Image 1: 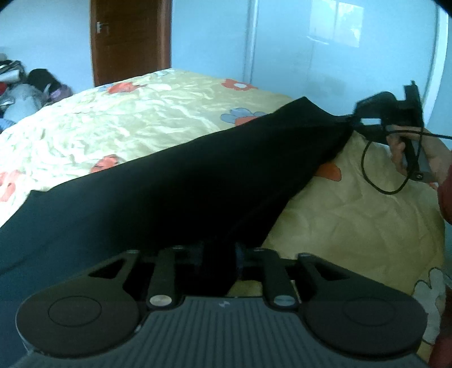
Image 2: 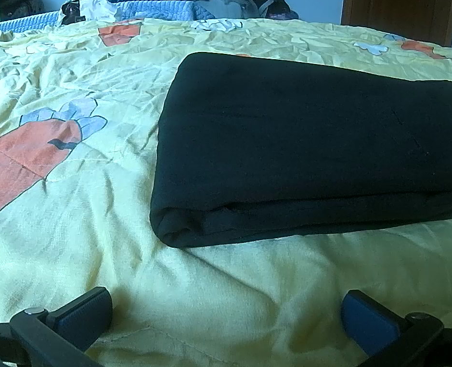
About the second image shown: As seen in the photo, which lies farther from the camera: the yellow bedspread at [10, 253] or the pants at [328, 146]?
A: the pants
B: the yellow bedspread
A
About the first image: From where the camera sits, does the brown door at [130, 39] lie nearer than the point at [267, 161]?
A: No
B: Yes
A
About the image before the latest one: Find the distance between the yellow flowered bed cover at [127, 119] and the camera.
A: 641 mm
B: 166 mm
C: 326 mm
C
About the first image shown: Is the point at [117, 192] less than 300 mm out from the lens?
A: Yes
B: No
A
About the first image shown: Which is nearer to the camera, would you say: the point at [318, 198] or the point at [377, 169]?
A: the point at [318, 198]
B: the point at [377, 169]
A
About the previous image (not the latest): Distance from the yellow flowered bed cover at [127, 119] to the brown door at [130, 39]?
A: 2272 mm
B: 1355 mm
A
